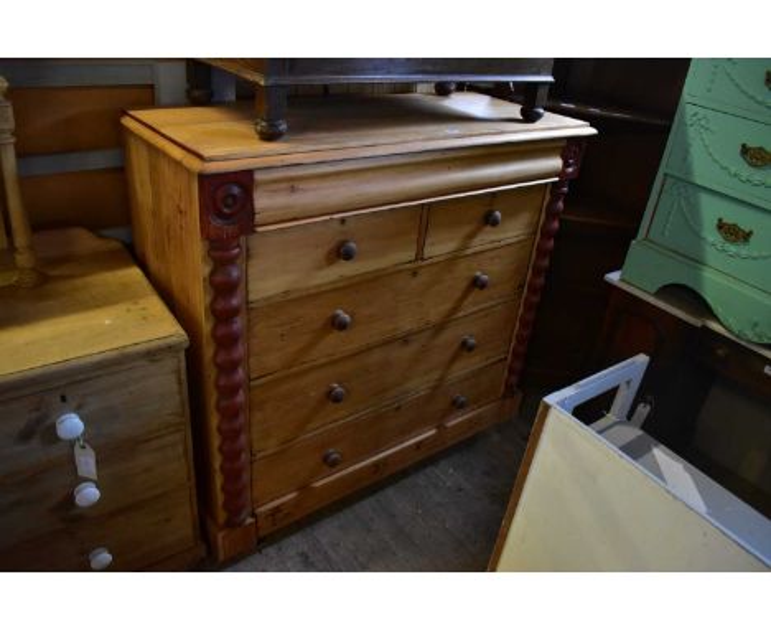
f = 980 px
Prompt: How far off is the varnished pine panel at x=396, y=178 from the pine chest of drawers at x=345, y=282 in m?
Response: 0.33

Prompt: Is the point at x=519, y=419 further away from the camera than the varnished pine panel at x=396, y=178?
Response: Yes.

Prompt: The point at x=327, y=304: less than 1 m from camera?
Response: No.

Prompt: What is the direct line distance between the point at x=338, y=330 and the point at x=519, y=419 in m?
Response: 1.25

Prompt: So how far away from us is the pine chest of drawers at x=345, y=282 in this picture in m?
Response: 2.78

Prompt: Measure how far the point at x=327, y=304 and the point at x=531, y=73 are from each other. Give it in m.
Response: 0.92

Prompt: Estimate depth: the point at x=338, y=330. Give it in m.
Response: 2.85

